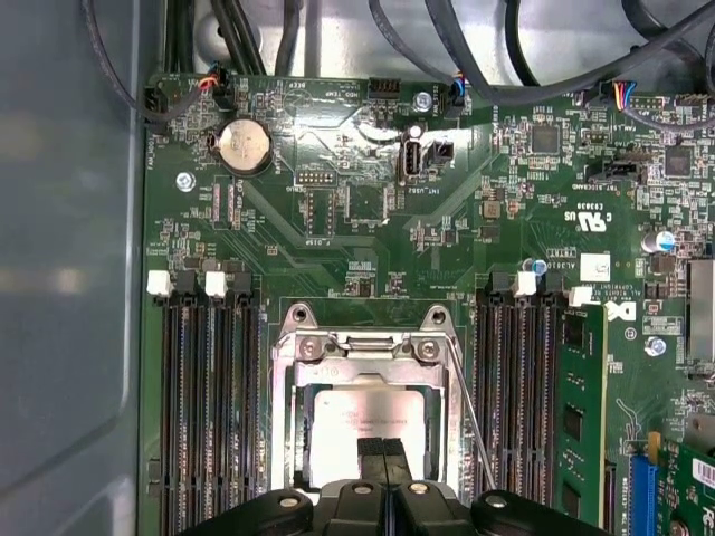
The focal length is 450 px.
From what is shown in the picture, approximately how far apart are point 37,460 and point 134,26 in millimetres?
154

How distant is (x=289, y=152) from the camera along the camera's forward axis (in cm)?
17.8

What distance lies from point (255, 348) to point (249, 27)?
0.137 m

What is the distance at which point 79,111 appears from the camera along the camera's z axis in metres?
0.136

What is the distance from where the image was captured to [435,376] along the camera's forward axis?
0.174 meters

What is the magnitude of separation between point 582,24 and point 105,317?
233mm

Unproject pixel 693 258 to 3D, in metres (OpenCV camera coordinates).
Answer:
(0.143, -0.006, 0.186)

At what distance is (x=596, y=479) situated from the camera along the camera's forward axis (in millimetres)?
152

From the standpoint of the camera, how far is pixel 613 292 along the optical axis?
0.604ft

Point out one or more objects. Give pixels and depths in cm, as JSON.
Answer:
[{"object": "motherboard", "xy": [335, 225], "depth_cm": 17.9}]

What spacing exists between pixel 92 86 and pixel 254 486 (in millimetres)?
156

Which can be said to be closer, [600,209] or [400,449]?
[400,449]

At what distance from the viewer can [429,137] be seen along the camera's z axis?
0.595ft

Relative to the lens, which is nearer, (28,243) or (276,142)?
(28,243)

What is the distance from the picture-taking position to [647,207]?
185 mm

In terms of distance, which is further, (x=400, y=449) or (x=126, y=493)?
(x=126, y=493)

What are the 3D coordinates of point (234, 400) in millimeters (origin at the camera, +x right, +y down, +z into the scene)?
(-48, 51, 175)

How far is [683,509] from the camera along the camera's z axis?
16.1cm
